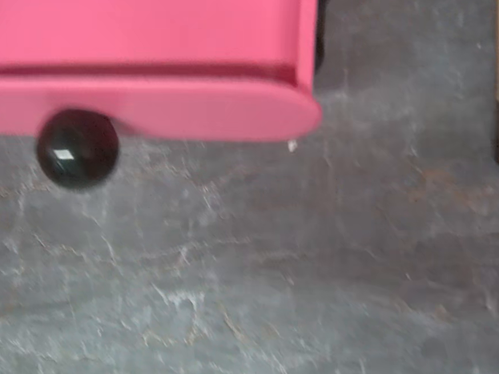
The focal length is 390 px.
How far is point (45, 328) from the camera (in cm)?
27.2
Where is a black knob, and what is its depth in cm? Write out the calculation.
Location: (78, 138)
Endpoints: (38, 139), (116, 159)
Size in the image = √((116 - 38)² + (159 - 139)²) = 81 px
Actual size ≈ 2.8 cm
Depth = focal length × actual size / size in the image = 390 × 2.8 / 81 = 13.5 cm
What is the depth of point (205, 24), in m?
0.165
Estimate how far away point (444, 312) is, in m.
0.237
